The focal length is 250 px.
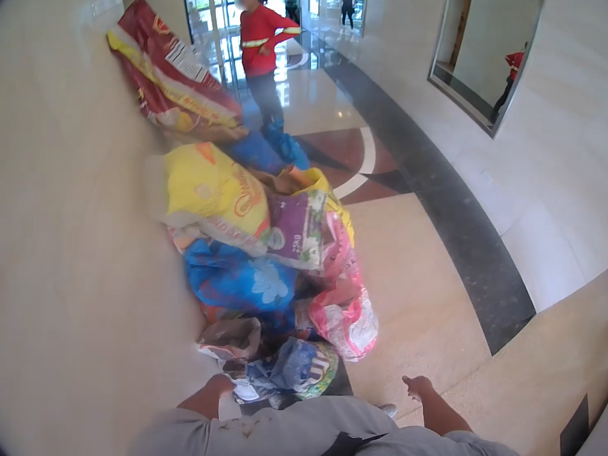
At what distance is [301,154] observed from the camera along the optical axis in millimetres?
1709

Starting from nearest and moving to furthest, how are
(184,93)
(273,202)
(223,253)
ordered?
(184,93) → (223,253) → (273,202)

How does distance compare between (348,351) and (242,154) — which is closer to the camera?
(242,154)

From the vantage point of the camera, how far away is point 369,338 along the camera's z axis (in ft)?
3.681

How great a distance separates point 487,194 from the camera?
5.257ft

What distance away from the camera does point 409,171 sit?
1946mm

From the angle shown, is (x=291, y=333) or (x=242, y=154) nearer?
(x=242, y=154)

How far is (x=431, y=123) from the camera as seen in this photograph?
2.041 meters

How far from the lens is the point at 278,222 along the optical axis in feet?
3.392

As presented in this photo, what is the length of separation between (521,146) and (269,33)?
208.5 cm

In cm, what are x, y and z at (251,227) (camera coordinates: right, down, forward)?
(-19.3, -0.2, 91.4)

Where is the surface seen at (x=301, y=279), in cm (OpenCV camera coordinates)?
(-1.2, 27.9, 132.5)

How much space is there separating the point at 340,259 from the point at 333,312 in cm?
29.0

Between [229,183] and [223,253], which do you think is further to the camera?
[223,253]

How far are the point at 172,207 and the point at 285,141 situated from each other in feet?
3.785

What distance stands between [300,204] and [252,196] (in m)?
0.239

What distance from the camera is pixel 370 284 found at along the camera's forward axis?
1.475m

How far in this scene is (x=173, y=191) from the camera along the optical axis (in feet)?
1.905

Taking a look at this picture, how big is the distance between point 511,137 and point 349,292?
1686 millimetres

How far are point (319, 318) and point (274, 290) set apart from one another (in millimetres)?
232

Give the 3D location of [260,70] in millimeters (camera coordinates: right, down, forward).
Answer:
(-338, -1186, 1591)

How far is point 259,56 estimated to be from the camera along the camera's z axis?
1.489 m

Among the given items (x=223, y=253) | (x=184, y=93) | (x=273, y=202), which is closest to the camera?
(x=184, y=93)
